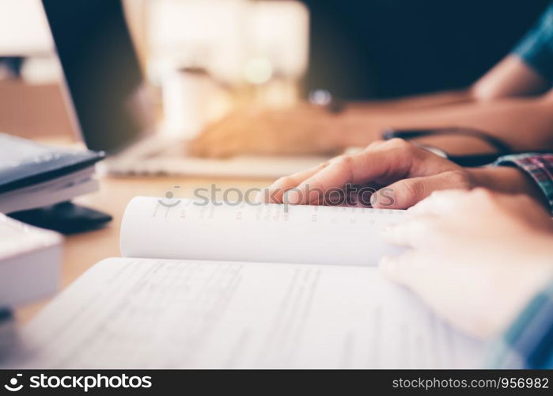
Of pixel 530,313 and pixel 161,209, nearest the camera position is pixel 530,313.
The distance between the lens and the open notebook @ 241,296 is 428 millimeters.
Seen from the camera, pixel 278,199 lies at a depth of 512 millimeters.
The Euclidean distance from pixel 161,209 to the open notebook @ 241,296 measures 99 millimeters.
